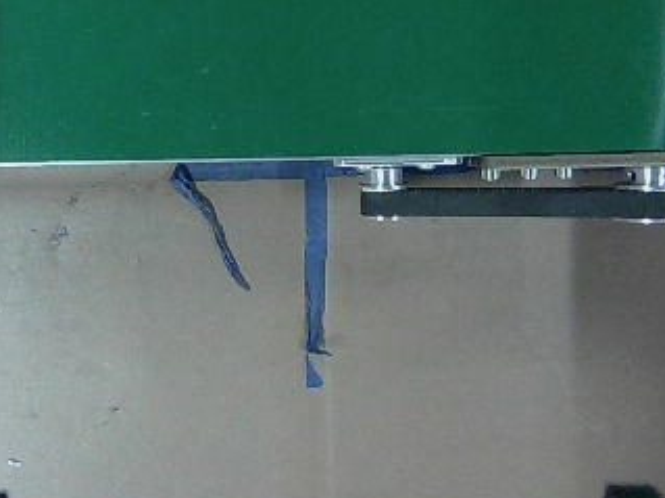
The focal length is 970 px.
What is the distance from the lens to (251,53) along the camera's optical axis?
36.3cm

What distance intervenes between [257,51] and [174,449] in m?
0.196

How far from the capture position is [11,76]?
356mm

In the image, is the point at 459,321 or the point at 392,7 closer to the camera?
the point at 392,7

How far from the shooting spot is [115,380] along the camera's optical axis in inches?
17.59

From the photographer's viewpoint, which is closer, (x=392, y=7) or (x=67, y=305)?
(x=392, y=7)

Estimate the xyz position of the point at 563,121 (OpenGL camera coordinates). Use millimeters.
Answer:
(87, 49, -377)

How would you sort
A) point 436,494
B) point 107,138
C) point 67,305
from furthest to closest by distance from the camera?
point 436,494, point 67,305, point 107,138

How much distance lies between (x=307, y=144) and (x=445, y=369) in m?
0.145

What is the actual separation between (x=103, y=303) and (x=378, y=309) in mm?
126

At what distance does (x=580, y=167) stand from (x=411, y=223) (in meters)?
0.093

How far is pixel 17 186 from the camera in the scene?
0.430m

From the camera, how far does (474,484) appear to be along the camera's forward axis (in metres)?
0.470

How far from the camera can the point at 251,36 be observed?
1.188 ft

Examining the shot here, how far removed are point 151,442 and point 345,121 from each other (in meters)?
0.184

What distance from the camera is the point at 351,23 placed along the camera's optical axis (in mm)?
365

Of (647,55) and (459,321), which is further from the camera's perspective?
(459,321)

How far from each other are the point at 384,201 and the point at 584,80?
0.089m

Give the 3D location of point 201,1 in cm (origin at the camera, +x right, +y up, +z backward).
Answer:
(-4.9, 9.4, -35.8)

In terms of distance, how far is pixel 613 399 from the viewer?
0.470m

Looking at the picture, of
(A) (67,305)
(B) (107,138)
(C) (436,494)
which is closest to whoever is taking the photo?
(B) (107,138)

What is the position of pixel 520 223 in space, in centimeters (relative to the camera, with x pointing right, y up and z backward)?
(8.5, 1.2, -45.4)

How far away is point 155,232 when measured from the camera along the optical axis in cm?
43.9
